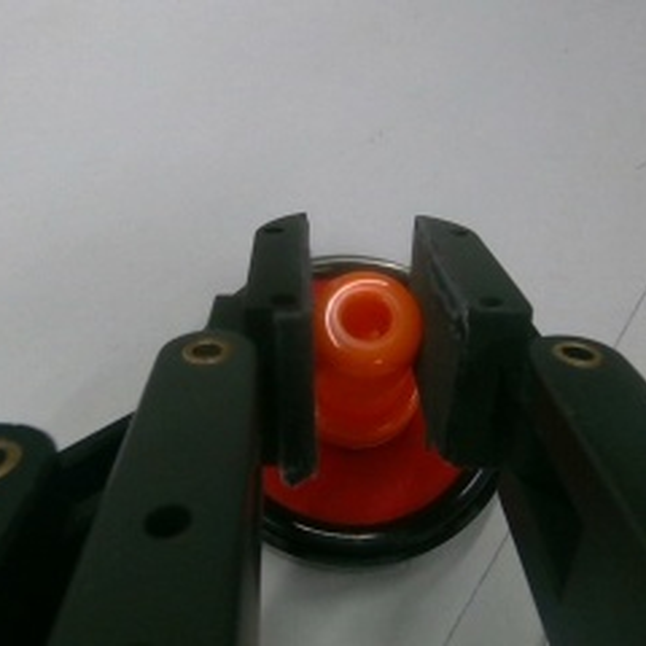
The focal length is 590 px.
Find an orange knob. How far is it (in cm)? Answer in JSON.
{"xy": [364, 324], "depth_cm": 10.1}
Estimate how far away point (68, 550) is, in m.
0.06
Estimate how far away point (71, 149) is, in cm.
16.9
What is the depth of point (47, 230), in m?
0.15
